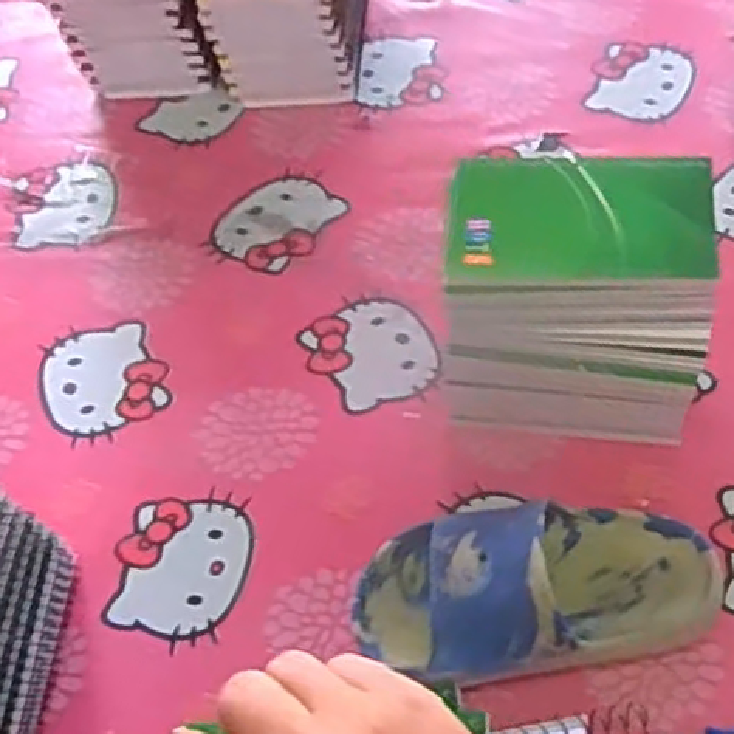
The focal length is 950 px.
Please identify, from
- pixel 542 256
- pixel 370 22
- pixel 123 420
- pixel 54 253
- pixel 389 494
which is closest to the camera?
pixel 542 256

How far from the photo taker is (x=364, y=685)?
0.293 m

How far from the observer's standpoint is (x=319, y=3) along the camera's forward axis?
0.666 meters

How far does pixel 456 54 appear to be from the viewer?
0.732 metres

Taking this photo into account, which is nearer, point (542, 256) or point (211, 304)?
point (542, 256)

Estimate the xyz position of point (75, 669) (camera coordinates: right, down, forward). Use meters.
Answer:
(-0.148, 0.156, 0.497)

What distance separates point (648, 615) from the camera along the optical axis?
17.51 inches

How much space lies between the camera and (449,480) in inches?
20.53

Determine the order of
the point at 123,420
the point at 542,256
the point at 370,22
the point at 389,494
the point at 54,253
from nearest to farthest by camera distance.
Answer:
the point at 542,256
the point at 389,494
the point at 123,420
the point at 54,253
the point at 370,22

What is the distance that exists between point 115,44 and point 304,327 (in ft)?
0.903

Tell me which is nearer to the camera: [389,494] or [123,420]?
[389,494]

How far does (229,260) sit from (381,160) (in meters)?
0.130

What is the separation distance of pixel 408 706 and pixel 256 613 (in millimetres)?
226

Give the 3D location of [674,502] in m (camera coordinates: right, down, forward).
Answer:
(0.165, 0.072, 0.487)

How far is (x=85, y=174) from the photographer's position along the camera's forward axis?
0.718 meters

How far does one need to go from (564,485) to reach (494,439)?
0.049 metres

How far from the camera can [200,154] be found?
721mm

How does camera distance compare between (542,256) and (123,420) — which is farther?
(123,420)

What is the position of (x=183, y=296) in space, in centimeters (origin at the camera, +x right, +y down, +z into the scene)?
(-11.4, -4.2, 63.4)

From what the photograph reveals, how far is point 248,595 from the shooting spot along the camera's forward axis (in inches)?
19.80

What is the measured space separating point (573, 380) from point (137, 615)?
10.34 inches

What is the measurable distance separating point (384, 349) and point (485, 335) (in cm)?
12.0

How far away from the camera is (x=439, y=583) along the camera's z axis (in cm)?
44.3
